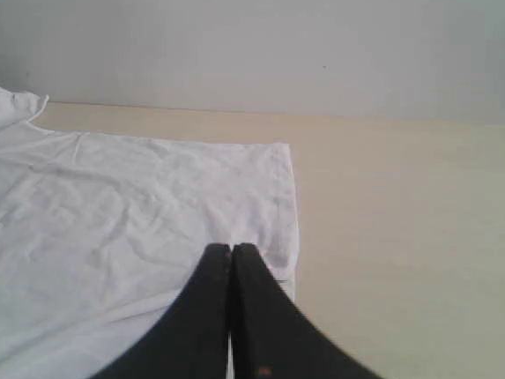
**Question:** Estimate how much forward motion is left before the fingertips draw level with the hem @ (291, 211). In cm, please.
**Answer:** 31.2cm

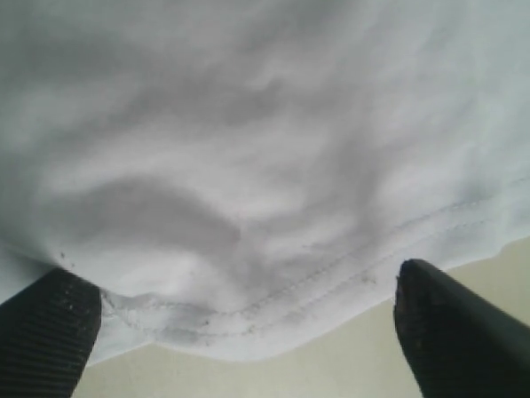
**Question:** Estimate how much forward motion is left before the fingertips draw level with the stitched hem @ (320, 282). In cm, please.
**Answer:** 1.3cm

